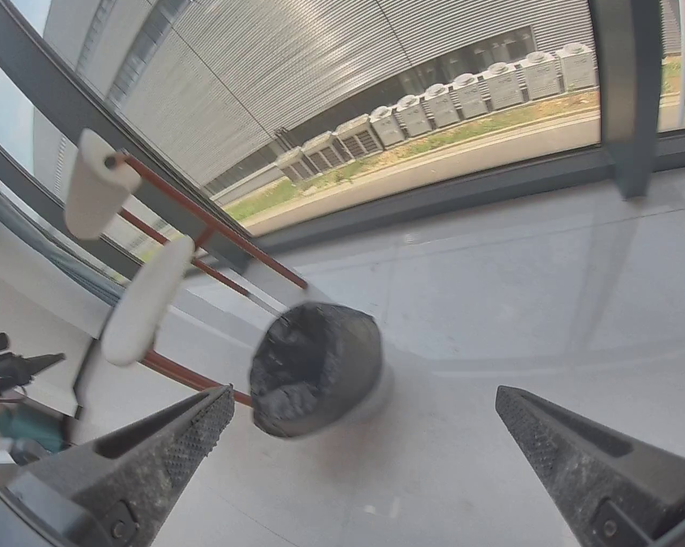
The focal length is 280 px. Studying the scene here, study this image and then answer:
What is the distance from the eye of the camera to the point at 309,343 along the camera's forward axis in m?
0.545

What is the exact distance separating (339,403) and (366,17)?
0.743m

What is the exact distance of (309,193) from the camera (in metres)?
0.954

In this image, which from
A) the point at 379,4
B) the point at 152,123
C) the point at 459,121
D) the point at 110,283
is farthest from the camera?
the point at 110,283

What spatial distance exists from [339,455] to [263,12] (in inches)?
40.08

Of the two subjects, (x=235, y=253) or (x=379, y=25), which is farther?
(x=235, y=253)

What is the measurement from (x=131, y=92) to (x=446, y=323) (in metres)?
1.232

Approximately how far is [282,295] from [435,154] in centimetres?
69.7

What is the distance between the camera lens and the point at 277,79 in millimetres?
609

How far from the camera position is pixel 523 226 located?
1.970 feet

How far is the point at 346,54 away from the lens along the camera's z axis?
1.707 feet

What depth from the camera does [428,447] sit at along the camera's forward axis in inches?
19.33

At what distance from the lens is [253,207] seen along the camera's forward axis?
43.19 inches

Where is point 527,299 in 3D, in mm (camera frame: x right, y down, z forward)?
(389, 60, 518)

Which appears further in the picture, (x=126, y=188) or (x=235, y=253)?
(x=235, y=253)

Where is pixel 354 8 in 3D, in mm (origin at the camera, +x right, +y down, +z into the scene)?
(14, -539, 427)

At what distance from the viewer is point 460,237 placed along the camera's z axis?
2.295 ft

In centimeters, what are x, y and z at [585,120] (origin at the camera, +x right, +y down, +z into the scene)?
(58.7, -36.6, 46.9)

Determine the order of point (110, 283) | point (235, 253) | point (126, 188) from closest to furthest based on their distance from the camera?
point (126, 188) → point (235, 253) → point (110, 283)

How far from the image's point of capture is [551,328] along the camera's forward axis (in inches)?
18.13

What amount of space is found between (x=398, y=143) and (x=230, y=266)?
0.916m

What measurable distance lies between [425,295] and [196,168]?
0.947 meters

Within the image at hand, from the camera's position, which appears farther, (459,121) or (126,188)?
(459,121)
